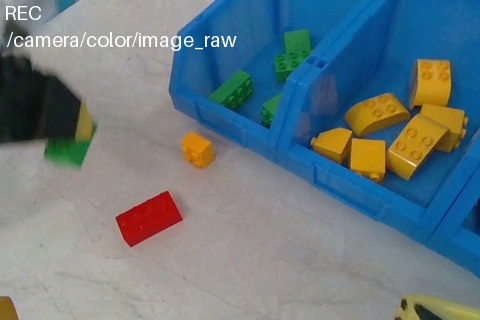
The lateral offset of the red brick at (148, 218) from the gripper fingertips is 57 mm left.
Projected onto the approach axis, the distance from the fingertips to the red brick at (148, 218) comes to 270 mm.
